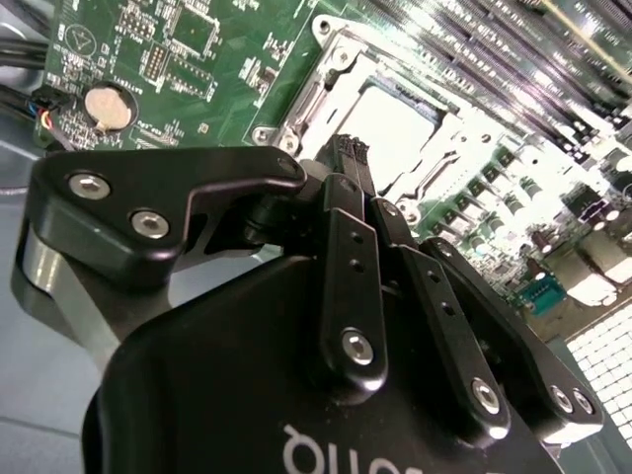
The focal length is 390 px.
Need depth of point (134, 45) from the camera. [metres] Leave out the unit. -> 0.17
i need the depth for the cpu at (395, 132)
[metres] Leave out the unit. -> 0.18
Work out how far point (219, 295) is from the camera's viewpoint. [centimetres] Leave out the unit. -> 7
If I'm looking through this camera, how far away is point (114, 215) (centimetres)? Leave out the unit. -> 7
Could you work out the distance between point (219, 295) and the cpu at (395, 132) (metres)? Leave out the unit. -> 0.13
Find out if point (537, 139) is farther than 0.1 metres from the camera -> yes
